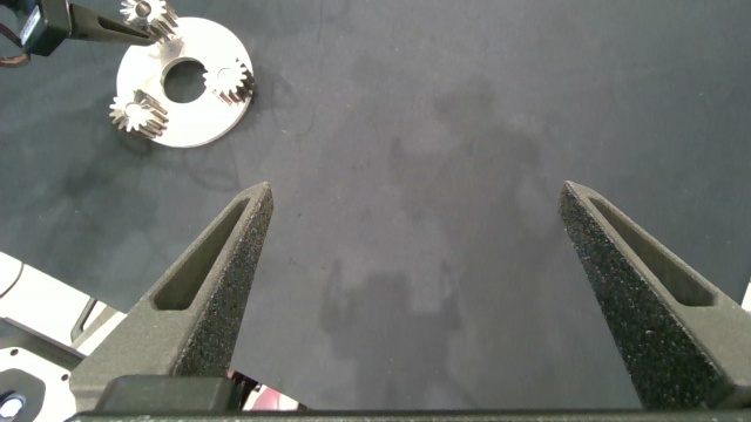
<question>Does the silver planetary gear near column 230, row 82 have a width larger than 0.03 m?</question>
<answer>Yes.</answer>
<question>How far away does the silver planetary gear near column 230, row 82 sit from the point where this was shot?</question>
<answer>In camera coordinates, the silver planetary gear near column 230, row 82 has a depth of 0.375 m.</answer>
